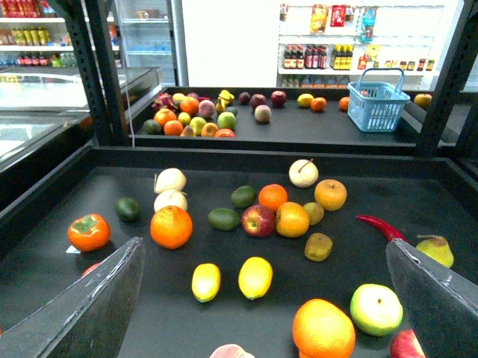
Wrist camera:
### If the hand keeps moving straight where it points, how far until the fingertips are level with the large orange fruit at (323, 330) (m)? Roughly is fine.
~0.20 meters.

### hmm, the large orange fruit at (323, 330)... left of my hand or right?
Right.

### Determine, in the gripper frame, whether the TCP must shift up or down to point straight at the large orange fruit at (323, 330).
Down.

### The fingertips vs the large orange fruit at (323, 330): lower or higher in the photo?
Higher.

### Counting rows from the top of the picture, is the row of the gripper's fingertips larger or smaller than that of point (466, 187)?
Larger.

